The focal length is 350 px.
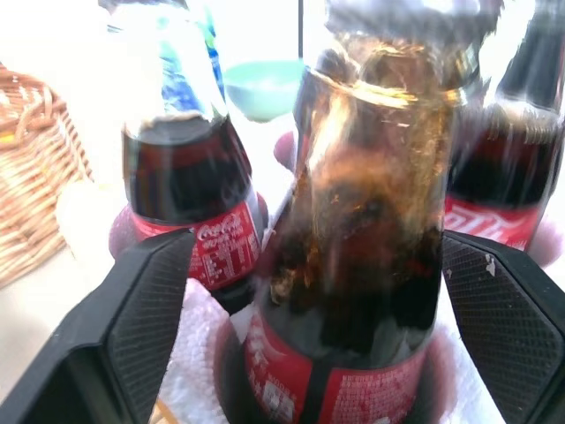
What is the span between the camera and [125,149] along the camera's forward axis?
131mm

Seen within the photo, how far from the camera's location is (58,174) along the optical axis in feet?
0.858

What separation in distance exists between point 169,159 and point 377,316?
0.087 m

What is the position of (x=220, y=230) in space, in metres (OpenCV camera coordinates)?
(-0.024, 0.007, 0.136)

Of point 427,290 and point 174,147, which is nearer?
point 427,290

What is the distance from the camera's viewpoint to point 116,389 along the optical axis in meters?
0.059

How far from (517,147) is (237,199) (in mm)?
104

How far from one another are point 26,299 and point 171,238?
229mm

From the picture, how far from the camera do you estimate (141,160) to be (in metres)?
0.127

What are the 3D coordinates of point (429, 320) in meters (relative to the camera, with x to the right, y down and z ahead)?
(0.038, 0.028, 0.089)

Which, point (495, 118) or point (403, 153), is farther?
point (495, 118)

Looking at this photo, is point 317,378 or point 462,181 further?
point 462,181

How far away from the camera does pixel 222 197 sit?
0.440ft

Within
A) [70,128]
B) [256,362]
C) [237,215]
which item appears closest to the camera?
[256,362]

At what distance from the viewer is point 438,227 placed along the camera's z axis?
0.083 meters

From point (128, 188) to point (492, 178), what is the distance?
0.139m

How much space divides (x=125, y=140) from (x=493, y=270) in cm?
12.4

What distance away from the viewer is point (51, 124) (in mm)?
251

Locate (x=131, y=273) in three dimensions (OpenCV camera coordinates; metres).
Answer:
(-0.030, 0.012, 0.070)

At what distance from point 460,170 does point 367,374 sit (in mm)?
89

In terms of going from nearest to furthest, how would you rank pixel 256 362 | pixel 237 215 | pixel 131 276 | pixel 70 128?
1. pixel 131 276
2. pixel 256 362
3. pixel 237 215
4. pixel 70 128

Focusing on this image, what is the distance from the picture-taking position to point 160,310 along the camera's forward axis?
7.6cm

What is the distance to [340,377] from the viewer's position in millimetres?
84
